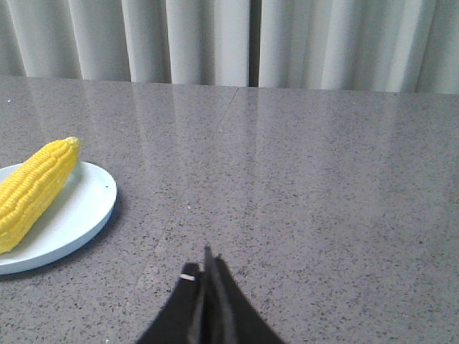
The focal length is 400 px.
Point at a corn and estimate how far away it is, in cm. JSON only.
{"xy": [2, 220], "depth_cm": 35.1}
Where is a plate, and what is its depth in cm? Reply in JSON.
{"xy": [80, 210], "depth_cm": 42.2}
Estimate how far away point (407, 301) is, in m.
0.308
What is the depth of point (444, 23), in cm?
64.6
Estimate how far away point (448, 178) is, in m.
0.453
